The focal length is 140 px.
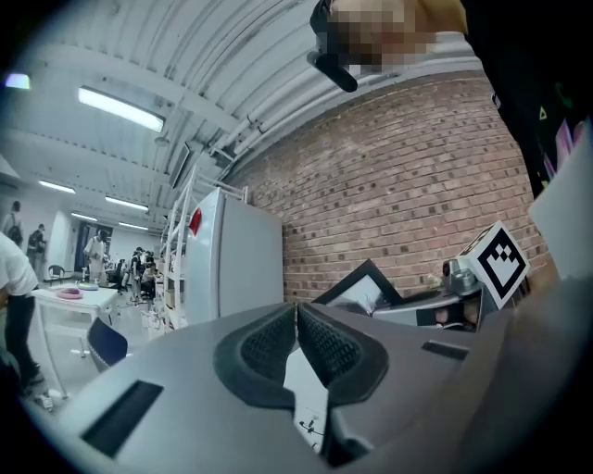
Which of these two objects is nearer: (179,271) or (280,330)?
(280,330)

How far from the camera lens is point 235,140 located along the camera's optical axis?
1.674 meters

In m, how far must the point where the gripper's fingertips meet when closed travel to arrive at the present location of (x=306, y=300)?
0.963

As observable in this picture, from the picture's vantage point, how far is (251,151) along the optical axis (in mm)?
1947

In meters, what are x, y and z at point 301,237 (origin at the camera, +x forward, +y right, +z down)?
(1.102, 0.046, 0.031)

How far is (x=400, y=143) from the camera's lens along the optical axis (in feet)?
2.452

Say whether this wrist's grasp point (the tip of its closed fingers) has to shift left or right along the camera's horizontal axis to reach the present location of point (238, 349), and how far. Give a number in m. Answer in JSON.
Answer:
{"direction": "left", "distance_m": 0.031}

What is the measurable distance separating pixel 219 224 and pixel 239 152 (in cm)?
146.5

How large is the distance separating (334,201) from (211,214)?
810 millimetres

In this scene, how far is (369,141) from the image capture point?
896 mm

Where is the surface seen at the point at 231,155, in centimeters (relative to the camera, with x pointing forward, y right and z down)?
(177.8, -93.8, -113.1)

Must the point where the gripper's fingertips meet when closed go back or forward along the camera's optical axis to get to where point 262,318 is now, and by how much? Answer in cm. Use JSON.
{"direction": "back", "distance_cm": 3.6}

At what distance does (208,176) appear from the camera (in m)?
2.183

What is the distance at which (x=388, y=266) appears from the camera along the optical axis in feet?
2.309

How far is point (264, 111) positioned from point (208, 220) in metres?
1.314

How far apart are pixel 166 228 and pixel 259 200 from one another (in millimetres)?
3236

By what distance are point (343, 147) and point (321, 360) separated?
4.261ft

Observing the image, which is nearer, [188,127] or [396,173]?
[396,173]

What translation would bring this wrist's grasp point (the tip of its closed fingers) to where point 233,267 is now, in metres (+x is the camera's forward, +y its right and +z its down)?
(0.609, -0.352, 0.131)

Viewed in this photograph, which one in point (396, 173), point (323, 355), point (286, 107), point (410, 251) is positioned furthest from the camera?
point (286, 107)

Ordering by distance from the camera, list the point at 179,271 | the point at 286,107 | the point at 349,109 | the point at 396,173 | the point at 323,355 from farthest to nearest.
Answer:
the point at 286,107, the point at 349,109, the point at 179,271, the point at 396,173, the point at 323,355

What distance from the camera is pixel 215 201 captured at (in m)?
0.698

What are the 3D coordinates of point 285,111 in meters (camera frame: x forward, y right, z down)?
(1.174, -0.103, -1.263)

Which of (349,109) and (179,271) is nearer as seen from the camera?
(179,271)

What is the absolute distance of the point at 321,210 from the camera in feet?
3.406

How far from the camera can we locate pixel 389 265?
2.303 ft

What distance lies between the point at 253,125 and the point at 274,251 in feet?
5.040
